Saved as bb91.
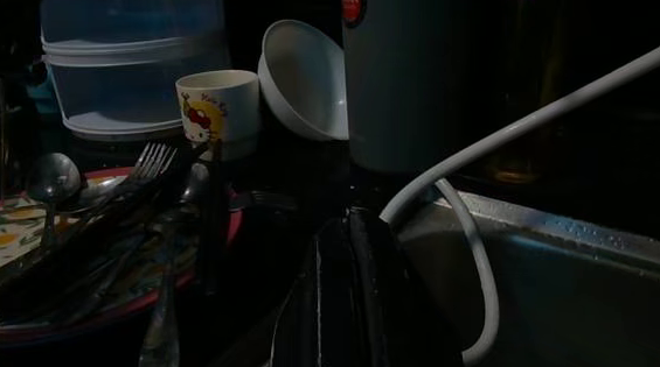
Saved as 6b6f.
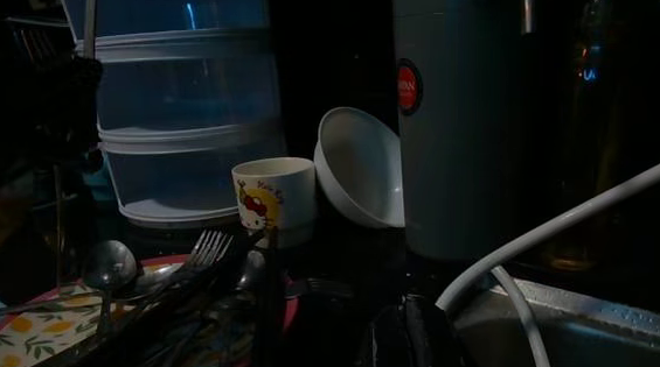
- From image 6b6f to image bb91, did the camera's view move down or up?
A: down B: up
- A
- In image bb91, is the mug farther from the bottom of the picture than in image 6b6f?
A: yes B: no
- A
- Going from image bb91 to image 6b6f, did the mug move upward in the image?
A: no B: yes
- A
